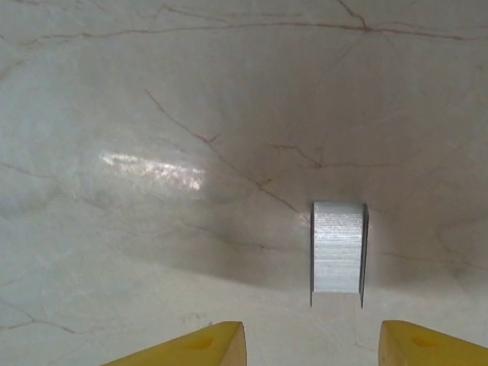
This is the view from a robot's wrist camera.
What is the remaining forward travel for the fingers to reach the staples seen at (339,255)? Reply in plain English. 0.015 meters in the pointing direction.
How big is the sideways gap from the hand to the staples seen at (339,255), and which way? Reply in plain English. Just about 0.007 meters right.
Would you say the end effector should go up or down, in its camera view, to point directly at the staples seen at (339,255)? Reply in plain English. Move up in the image.
